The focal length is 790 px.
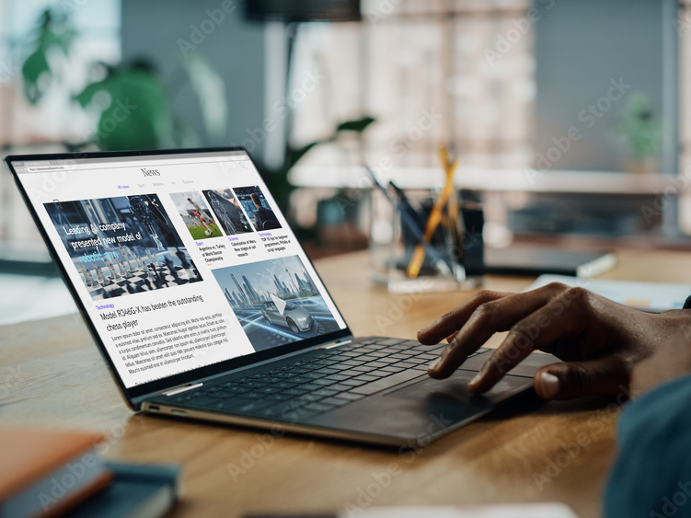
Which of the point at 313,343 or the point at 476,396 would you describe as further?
the point at 313,343

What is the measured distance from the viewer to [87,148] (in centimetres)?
376

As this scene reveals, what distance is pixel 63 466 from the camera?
398mm

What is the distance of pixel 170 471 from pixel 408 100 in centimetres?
662

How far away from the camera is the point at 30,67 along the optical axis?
11.5 ft

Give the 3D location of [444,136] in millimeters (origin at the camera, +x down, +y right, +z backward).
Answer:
(-1045, 848, -6786)

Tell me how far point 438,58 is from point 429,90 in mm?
276

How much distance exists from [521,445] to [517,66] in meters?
6.29

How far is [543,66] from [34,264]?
4.29m

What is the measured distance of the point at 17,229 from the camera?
6.31 m

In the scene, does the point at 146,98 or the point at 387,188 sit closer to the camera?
the point at 387,188

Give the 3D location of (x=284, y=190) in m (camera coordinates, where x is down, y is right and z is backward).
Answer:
(-0.25, -0.22, -2.89)

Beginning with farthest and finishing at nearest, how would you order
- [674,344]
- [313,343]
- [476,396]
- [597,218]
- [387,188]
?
[597,218]
[387,188]
[313,343]
[476,396]
[674,344]

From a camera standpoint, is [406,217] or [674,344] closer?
[674,344]

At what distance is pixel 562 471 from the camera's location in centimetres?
50

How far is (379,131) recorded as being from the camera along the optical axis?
6.97 meters

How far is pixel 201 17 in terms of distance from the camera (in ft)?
21.5

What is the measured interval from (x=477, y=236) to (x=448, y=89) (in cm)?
562

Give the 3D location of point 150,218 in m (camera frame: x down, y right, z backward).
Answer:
(-0.04, -0.18, -0.72)

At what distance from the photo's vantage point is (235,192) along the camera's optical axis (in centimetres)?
83

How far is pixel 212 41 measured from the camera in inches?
267

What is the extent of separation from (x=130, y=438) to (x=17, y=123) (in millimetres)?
6339

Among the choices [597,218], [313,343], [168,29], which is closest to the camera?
[313,343]
